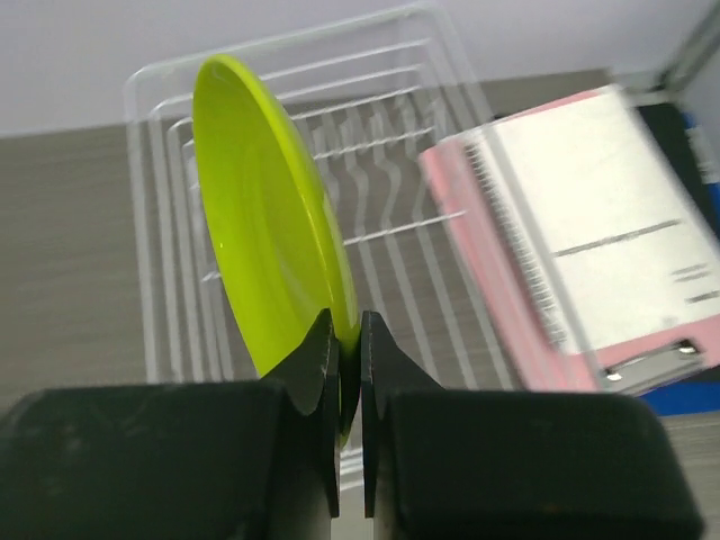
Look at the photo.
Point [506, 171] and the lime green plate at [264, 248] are 33.5 centimeters apart.
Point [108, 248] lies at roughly 47.8 centimeters from the camera.
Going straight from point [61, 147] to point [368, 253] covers 40.1 centimeters.
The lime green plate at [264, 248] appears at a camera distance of 20.4 centimeters.
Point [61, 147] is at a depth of 53.0 centimeters.
